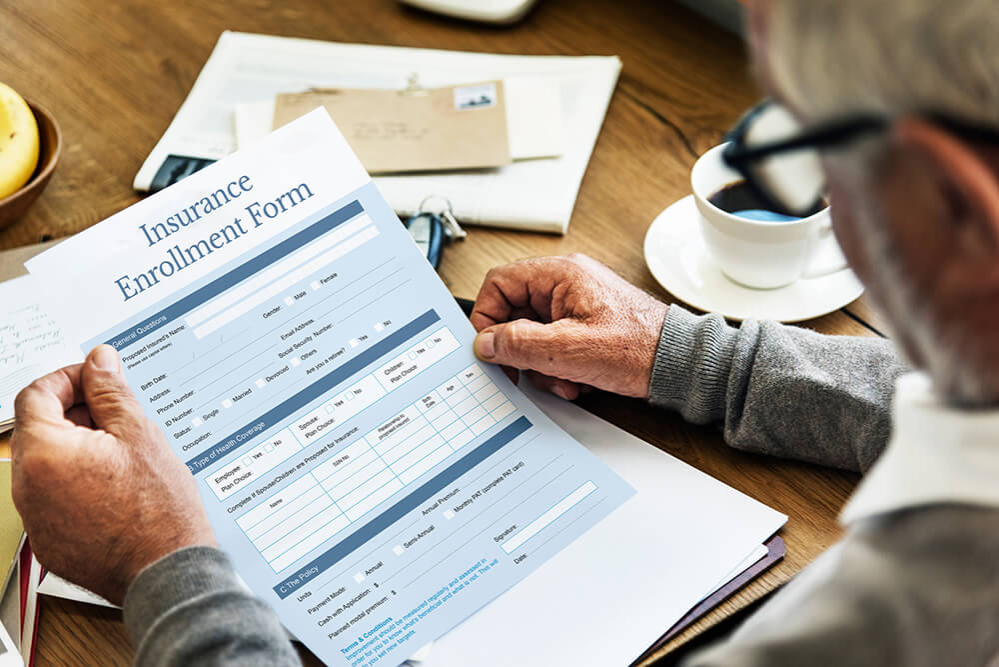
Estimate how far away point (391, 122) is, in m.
1.132
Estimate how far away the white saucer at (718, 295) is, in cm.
95.7
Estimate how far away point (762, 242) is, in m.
0.910
